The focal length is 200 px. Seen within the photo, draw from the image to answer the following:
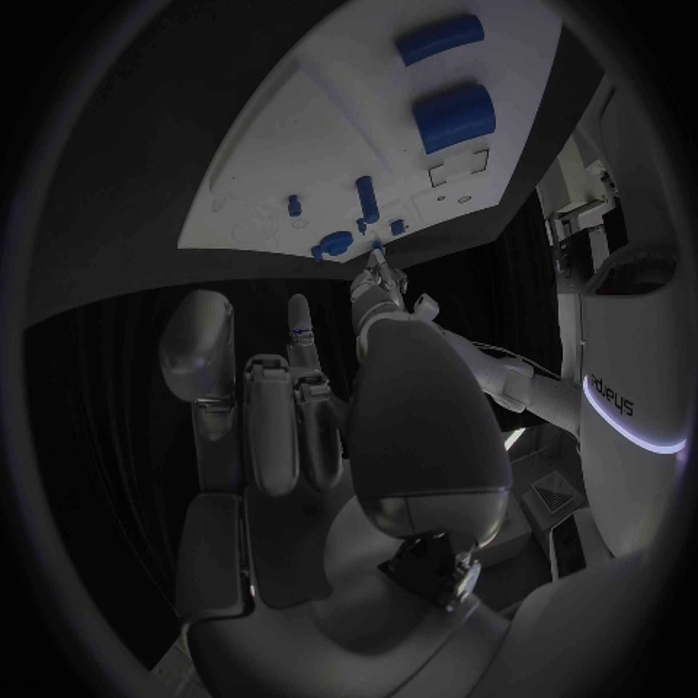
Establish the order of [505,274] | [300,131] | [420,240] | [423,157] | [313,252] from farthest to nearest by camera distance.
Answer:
[505,274]
[420,240]
[313,252]
[423,157]
[300,131]

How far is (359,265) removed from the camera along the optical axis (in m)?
0.601

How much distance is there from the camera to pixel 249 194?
0.462 ft

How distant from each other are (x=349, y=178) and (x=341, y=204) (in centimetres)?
4.5

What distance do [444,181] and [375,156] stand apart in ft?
0.312

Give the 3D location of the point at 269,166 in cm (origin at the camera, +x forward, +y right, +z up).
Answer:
(12.1, -5.8, 11.3)

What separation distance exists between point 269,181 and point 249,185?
0.058ft

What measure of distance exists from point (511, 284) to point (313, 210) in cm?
153.5

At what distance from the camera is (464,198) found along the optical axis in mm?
244

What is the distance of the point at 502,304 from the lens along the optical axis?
3.814 ft

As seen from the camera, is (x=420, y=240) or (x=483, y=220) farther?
(x=420, y=240)

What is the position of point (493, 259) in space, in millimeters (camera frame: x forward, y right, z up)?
(1147, 1114, 524)

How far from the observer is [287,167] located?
0.422 feet

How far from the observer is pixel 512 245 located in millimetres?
1014

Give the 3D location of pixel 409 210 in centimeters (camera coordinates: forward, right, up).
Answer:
(27.8, 10.6, 17.9)

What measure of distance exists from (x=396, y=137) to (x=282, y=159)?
102mm

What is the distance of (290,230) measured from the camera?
10.31 inches

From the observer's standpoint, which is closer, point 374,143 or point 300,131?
point 300,131

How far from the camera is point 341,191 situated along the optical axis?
181 millimetres

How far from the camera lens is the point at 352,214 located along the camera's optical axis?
269 millimetres

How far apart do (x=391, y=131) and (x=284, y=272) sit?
37.8 cm

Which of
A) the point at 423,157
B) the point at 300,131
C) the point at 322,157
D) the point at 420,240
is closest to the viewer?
the point at 300,131

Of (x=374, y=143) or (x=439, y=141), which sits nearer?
(x=439, y=141)
